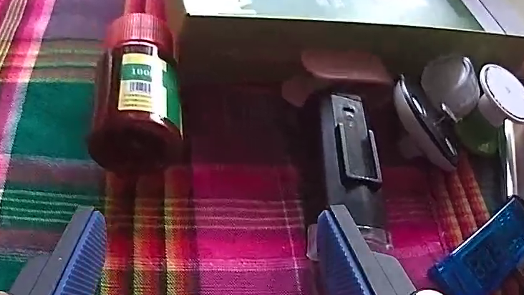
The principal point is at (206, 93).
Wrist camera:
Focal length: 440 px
Input: Estimate the camera-relative 3D coordinates of the brown pill bottle. Units: centimetres. Axes: x right, y down, z forward.
Output: -2.3, 0.9, 13.6
